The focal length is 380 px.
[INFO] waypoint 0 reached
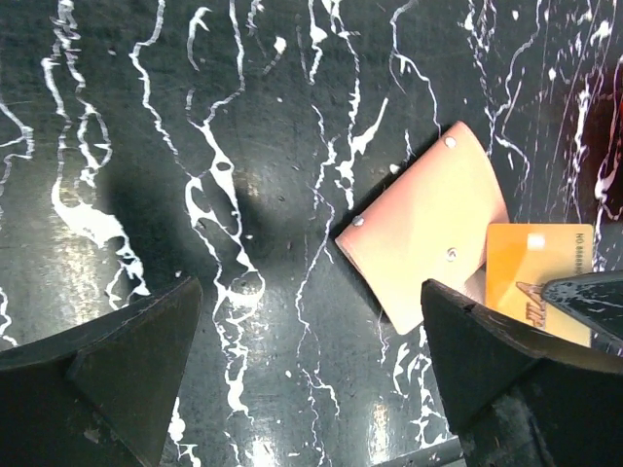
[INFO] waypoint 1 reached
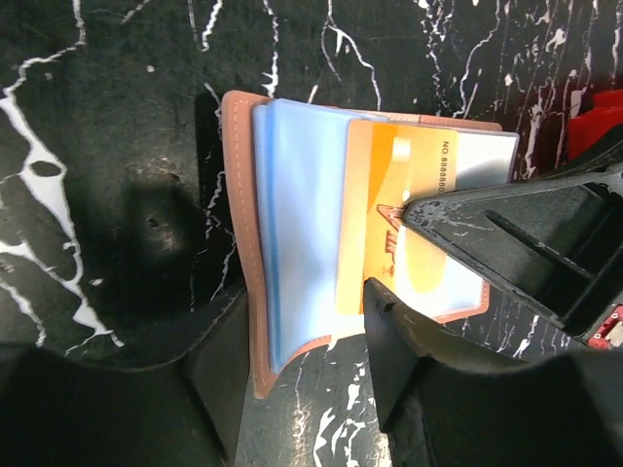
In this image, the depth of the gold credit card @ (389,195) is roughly 0.166m.
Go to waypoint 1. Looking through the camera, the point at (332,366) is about 0.184m away.
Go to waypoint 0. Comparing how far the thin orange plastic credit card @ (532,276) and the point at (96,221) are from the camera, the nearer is the point at (96,221).
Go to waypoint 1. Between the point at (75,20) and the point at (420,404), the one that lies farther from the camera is the point at (75,20).
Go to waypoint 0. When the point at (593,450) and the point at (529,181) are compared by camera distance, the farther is the point at (529,181).
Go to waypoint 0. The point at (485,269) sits 0.251m from the camera.
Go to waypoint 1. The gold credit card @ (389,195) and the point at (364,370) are 0.093m apart.
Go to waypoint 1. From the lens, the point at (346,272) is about 0.162m away.
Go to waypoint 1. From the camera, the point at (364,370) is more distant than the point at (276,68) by 0.055m.
